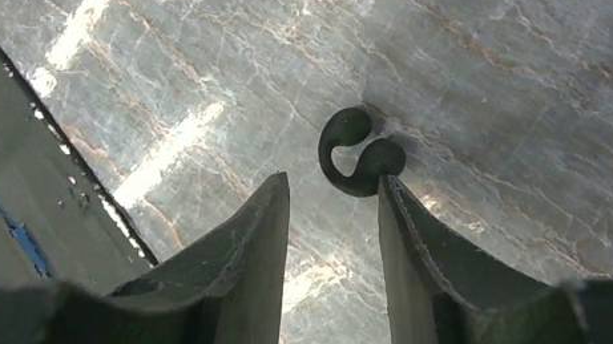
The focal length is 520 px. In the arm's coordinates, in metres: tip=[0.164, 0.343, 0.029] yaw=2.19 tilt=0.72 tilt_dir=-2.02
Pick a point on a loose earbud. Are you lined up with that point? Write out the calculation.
Loose earbud: pixel (359, 156)
Spot straight below the gripper: (352, 168)
Gap right in the image ≈ 0.002 m
Gap up in the image ≈ 0.003 m
Image right, in the arm's axes = (cos(yaw), sin(yaw)) = (cos(2.19), sin(2.19)) = (-0.580, 0.814)
Image up, in the arm's axes = (-sin(yaw), cos(yaw)) = (-0.814, -0.580)
Move = gap right × image right + gap up × image up = 0.002 × (-0.580, 0.814) + 0.003 × (-0.814, -0.580) = (-0.004, 0.000) m
Goal = tip + move = (0.164, 0.343) + (-0.004, 0.000) = (0.160, 0.343) m
Distance to move = √((-0.004)² + 0.000²) = 0.004 m
Lined up (within 0.02 m)? 0.004 < 0.02, so yes
